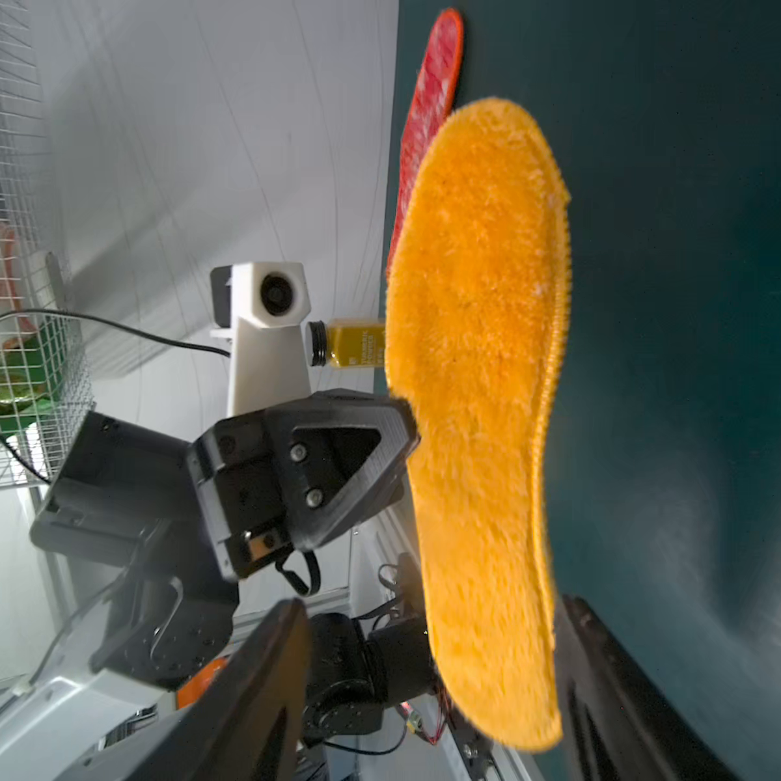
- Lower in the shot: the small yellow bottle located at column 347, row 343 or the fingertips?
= the fingertips
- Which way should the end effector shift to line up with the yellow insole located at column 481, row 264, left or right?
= right
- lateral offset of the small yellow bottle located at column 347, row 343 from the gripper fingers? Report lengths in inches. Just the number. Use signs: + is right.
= -2.6
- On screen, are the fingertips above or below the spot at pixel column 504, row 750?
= above
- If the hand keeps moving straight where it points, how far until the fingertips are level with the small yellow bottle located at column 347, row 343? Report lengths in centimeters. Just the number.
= 33.0
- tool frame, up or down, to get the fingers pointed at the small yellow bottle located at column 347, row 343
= down
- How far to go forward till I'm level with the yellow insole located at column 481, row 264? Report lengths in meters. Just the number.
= 0.094
